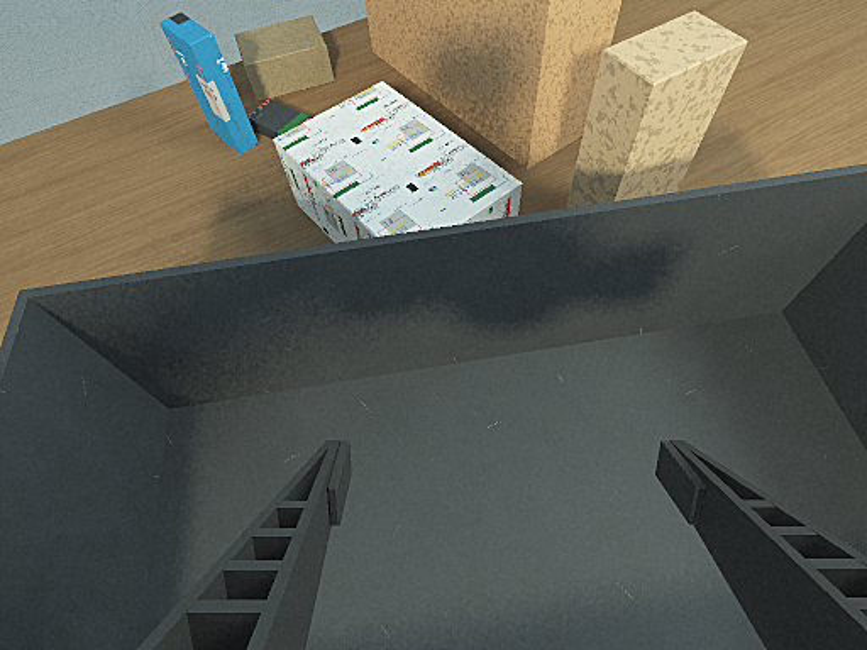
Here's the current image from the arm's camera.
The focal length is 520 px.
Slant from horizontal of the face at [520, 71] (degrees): 90
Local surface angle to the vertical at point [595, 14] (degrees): 0
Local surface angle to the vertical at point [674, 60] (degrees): 90
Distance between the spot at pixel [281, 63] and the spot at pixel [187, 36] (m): 0.09
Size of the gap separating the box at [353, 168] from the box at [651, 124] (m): 0.03
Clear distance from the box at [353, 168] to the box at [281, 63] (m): 0.10
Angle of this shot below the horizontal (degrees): 58
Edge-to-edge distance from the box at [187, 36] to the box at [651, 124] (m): 0.23
